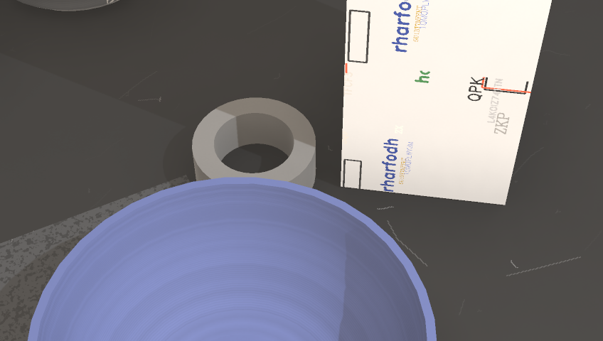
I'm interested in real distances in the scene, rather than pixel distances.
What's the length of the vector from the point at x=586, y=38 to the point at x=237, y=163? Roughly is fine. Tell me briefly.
I get 17 centimetres.
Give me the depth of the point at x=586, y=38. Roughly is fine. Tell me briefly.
The point at x=586, y=38 sits about 49 centimetres away.
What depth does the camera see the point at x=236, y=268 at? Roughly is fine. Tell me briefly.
Maybe 39 centimetres.
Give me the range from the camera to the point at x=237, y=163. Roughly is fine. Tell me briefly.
It's roughly 44 centimetres from the lens.
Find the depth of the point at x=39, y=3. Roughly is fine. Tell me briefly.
The depth is 49 centimetres.
